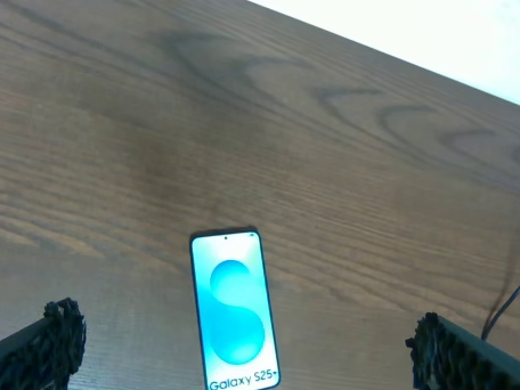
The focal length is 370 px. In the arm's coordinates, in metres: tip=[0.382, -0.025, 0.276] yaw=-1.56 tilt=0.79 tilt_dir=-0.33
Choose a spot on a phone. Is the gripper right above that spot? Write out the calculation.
Phone: pixel (241, 366)
Where the gripper would land: (152, 316)
Gap right in the picture ~ 0.086 m
Gap up in the picture ~ -0.046 m
Picture right, in the arm's axes = (cos(yaw), sin(yaw)) = (cos(-1.56), sin(-1.56)) = (0.011, -1.000)
Picture up, in the arm's axes = (-sin(yaw), cos(yaw)) = (1.000, 0.011)
Move = gap right * picture right + gap up * picture up = 0.086 * (0.011, -1.000) + (-0.046) * (1.000, 0.011) = (-0.045, -0.087) m
Target = tip + move = (0.382, -0.025) + (-0.045, -0.087) = (0.337, -0.112) m
Distance to move = sqrt((-0.045)**2 + (-0.087)**2) = 0.098 m
Lined up (within 0.02 m)? 0.098 >= 0.02, so no
